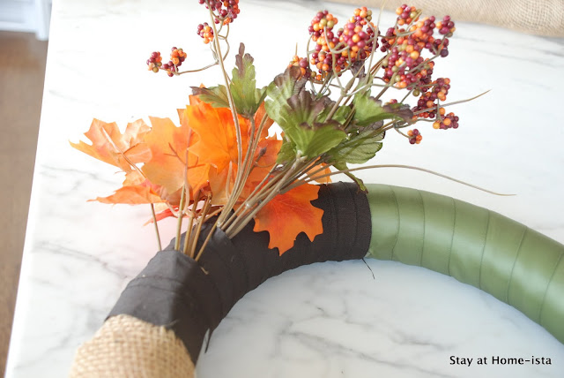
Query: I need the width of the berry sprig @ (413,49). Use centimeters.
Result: around 4.3 cm
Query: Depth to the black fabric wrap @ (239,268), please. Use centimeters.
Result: around 58.4 cm
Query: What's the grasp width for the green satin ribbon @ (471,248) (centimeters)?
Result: around 5.1 cm
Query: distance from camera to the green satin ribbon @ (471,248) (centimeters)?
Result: around 62.4 cm
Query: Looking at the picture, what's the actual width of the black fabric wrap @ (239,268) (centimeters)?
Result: around 4.7 cm
